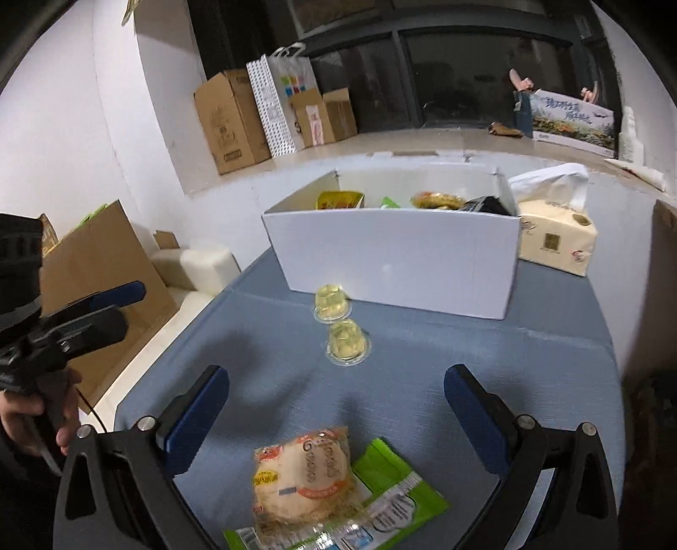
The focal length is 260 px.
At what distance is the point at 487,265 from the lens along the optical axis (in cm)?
21.0

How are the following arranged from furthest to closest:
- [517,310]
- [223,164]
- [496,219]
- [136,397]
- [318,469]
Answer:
[223,164] → [136,397] → [517,310] → [496,219] → [318,469]

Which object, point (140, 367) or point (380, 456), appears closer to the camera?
point (380, 456)

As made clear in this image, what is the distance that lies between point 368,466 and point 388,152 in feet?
1.643

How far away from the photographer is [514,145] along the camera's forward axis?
1.321ft

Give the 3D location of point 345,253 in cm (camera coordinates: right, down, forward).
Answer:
(1.3, -4.3, 28.1)

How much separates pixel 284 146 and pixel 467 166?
69.6cm

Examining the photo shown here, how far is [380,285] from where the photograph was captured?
0.290 metres

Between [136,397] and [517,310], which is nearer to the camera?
[517,310]

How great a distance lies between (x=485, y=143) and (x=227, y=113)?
0.821 metres

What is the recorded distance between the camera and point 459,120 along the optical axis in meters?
0.730

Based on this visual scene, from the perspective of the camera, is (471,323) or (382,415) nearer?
(382,415)

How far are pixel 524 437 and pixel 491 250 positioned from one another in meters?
0.185

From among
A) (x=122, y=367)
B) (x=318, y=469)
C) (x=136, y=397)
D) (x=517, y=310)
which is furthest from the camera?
(x=122, y=367)

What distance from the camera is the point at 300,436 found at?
0.610 feet

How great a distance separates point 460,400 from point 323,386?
0.168 meters

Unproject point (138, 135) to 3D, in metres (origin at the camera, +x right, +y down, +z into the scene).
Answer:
(-0.812, -0.655, 0.700)

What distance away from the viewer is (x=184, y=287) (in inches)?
42.19

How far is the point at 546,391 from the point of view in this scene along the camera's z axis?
0.163 metres

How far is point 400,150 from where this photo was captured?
0.449 meters

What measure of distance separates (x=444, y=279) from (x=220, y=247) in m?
0.874

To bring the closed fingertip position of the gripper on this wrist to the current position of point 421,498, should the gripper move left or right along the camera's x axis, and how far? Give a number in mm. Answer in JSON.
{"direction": "right", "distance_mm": 59}

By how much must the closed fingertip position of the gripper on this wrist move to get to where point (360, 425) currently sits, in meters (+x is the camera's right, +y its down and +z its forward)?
(0.021, 0.075, 0.069)

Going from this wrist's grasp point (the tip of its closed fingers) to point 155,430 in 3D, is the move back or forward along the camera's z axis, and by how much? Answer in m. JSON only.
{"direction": "back", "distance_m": 0.070}

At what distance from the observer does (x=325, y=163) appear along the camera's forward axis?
0.521 meters

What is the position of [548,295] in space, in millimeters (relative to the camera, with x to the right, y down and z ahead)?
(266, 3, 243)

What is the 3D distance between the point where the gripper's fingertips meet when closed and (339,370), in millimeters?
126
